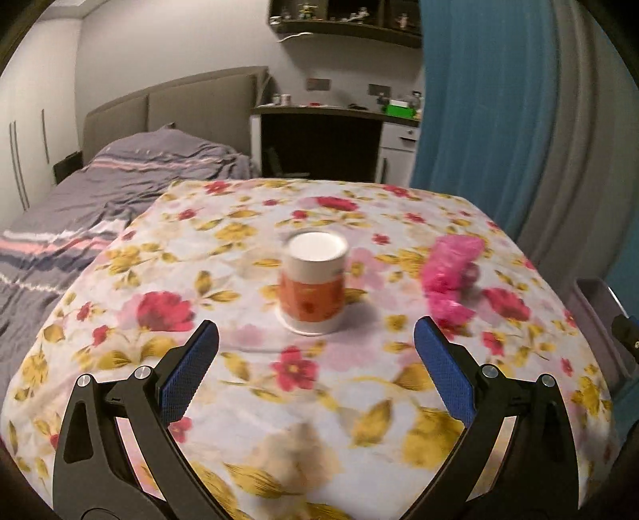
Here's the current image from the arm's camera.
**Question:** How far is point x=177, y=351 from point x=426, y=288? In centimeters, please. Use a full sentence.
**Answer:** The Euclidean distance from point x=177, y=351 to point x=426, y=288 measures 25.4 cm.

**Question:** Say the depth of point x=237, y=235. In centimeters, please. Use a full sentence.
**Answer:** Along the camera's viewing axis, point x=237, y=235 is 35.1 cm out.

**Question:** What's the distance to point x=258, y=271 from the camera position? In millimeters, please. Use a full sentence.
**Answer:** Point x=258, y=271 has a depth from the camera of 287 mm.

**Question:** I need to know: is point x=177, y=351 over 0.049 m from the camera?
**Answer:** Yes.

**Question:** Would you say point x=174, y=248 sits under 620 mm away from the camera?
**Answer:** Yes.

